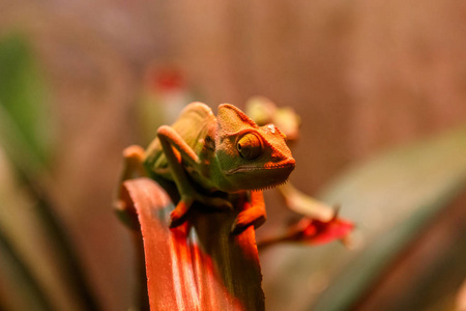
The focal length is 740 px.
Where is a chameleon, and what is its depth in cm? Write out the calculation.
Location: (216, 162)
Edges: (127, 151), (291, 170)
Size in the image = √((291 - 127)² + (170 - 151)²) = 165 px
Actual size ≈ 5.5 cm
Depth = focal length · actual size / size in the image = 740 · 5.5 / 165 = 24.7 cm
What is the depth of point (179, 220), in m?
0.240
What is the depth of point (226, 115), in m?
0.235
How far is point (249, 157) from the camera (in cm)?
22.8
